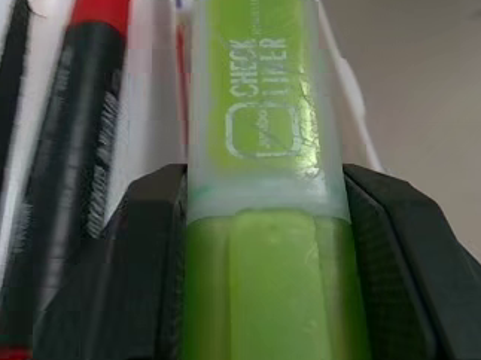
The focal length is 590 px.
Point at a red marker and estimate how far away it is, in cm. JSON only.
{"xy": [66, 189], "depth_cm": 12.9}
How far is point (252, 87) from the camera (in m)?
0.099
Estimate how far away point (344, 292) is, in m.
0.077
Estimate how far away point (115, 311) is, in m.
0.063
